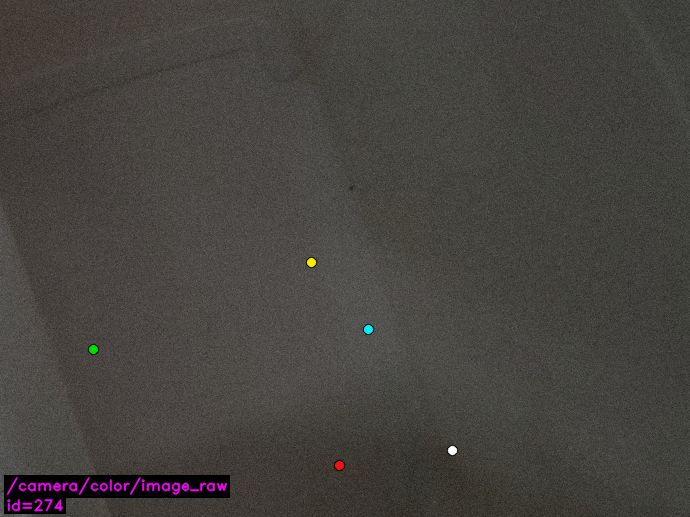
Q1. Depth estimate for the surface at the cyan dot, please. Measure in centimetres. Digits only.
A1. 35.2

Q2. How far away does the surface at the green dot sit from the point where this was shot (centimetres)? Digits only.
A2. 27.2

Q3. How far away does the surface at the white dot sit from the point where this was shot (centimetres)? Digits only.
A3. 35.7

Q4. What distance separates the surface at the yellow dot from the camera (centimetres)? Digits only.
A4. 34.2

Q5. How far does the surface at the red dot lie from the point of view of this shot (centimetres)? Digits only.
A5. 32.8

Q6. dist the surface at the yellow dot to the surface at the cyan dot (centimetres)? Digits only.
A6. 4.5

